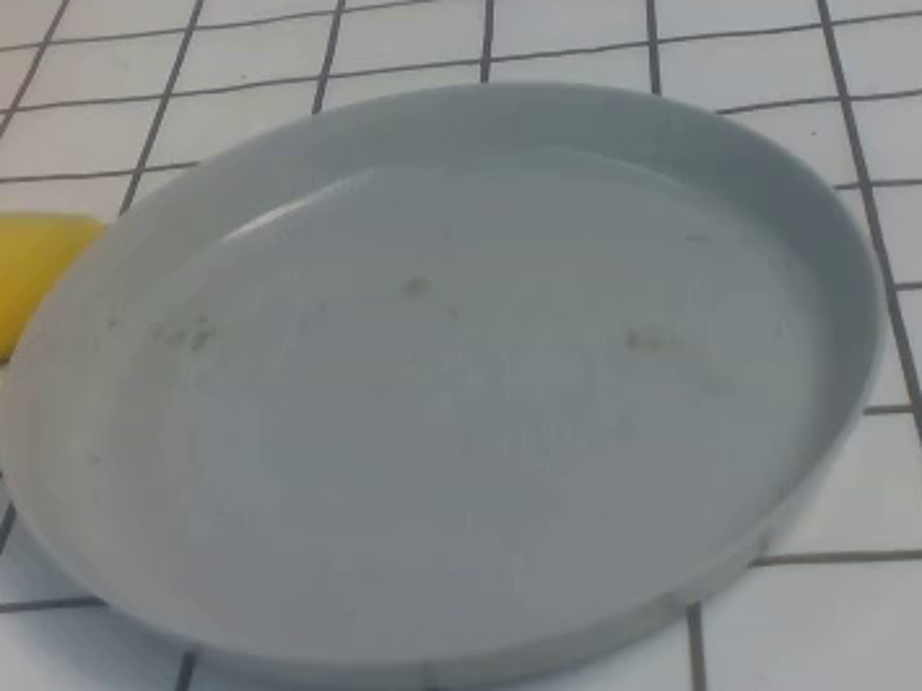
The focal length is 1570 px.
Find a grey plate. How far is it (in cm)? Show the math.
Location: (453, 377)
Edge pixels: (6, 387), (866, 387)
Size in the image = 866 - 6 = 860 px
True size: about 18.7 cm
Distance = focal length * true size / size in the image = 1570 * 18.7 / 860 = 34.1 cm
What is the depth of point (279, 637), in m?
0.306
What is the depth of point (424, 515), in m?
0.326
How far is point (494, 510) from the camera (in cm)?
32.4
